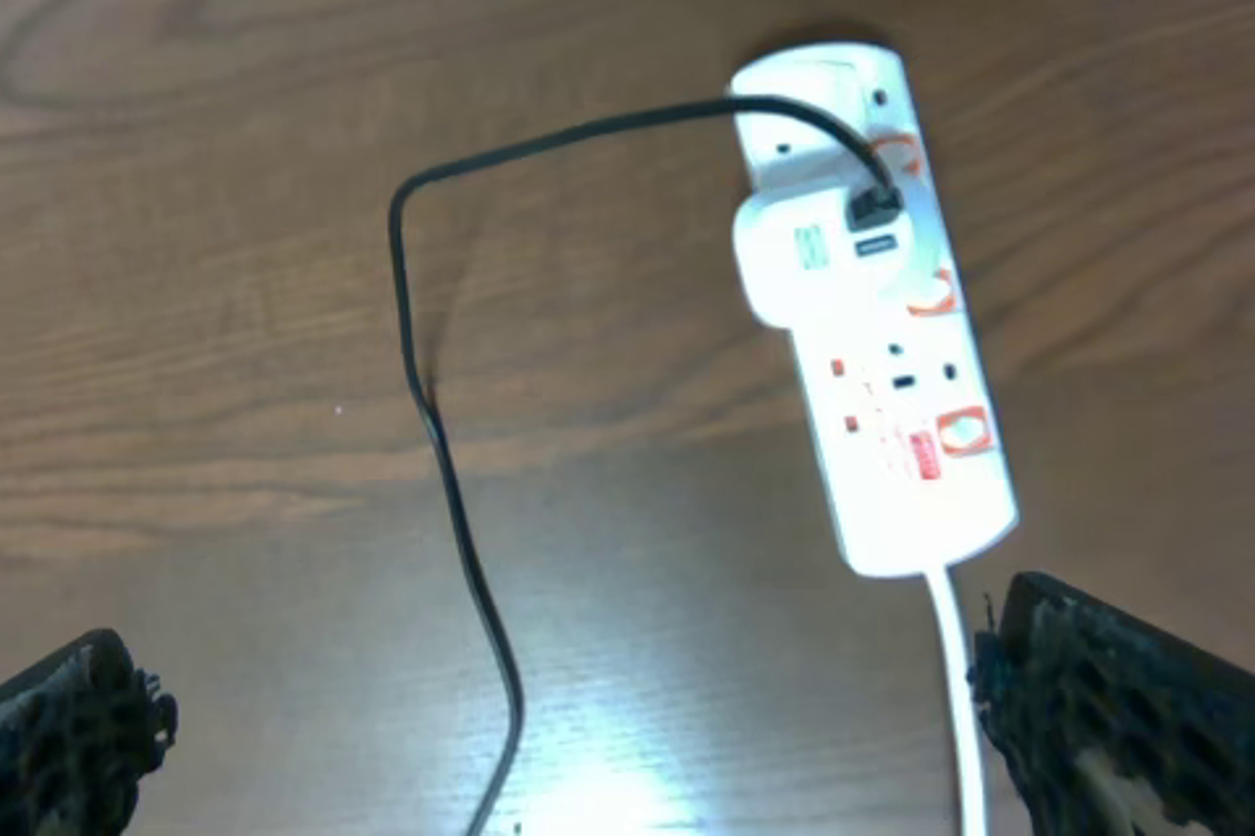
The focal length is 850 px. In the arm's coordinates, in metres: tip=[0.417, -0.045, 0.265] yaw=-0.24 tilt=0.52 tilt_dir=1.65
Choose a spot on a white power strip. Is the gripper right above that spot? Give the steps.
White power strip: at (852, 284)
Spot straight below the gripper: (652, 485)
Gap right in the image ≈ 0.073 m
Gap up in the image ≈ 0.076 m
Image right, in the arm's axes = (cos(yaw), sin(yaw)) = (cos(-0.24), sin(-0.24)) = (0.971, -0.238)
Image up, in the arm's axes = (-sin(yaw), cos(yaw)) = (0.238, 0.971)
Move = gap right · image right + gap up · image up = 0.073 · (0.971, -0.238) + 0.076 · (0.238, 0.971) = (0.089, 0.056) m
New position = tip + move = (0.417, -0.045) + (0.089, 0.056) = (0.506, 0.011) m
Length of the move = √(0.089² + 0.056²) = 0.105 m
Lined up (within 0.02 m)? 0.105 ≥ 0.02, so no
